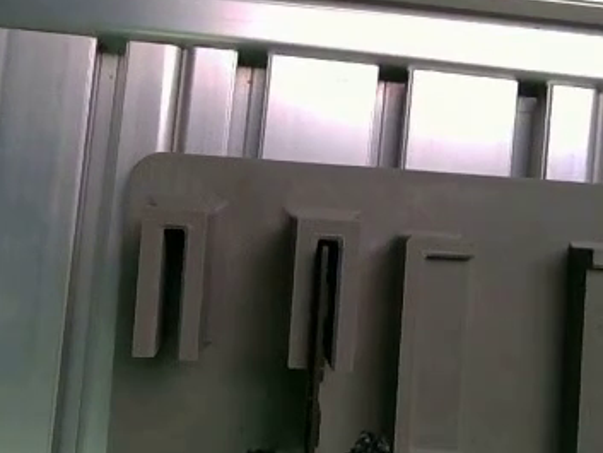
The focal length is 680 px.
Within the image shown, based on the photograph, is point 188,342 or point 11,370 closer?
point 188,342

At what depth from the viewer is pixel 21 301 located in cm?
18.2

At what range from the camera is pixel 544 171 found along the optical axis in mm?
193

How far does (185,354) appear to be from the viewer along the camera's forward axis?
158 mm

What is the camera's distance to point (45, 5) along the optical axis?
0.181 metres

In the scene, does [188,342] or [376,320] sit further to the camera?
[376,320]

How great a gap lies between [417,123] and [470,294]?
0.049 metres

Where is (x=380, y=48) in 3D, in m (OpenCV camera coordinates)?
(0.022, -0.050, 0.189)

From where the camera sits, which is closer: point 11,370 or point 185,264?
point 185,264

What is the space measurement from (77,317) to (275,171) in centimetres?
6.7

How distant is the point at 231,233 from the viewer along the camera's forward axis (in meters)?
0.181

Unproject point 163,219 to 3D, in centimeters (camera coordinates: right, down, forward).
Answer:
(-3.2, -0.2, 15.7)

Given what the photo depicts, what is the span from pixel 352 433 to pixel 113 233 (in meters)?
0.084

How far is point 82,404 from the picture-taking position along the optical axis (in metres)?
0.184

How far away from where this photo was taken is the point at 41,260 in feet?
0.598

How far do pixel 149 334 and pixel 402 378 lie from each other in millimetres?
64

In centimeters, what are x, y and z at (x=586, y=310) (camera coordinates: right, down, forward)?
(7.3, 2.1, 17.9)

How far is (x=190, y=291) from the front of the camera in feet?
0.517

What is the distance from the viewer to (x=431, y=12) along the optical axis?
0.623ft

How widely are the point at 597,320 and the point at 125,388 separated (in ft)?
0.408

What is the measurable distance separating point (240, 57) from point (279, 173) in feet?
0.116
